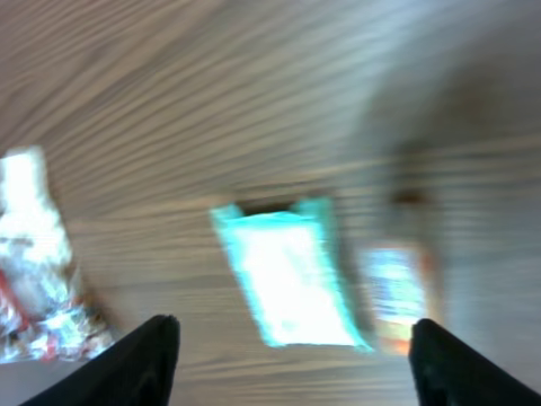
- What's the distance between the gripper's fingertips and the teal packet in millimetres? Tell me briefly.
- roughly 146 mm
